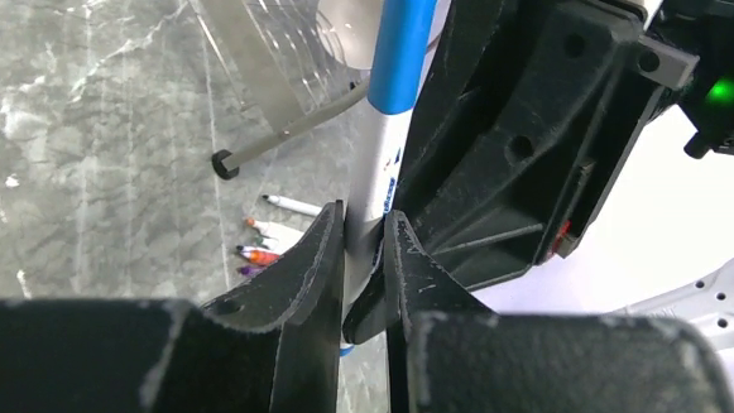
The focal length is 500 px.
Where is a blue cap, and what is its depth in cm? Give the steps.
Pixel: (408, 10)
Edge pixels: (377, 44), (424, 54)
Size in pixels = √((424 - 377)² + (54 - 44)²) = 48 px
Actual size ≈ 1.1 cm
Distance from the camera = focal length · actual size / size in pixels = 500 · 1.1 / 48 = 11.5 cm
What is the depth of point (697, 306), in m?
0.415
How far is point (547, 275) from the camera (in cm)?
76.8
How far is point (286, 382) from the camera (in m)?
0.058
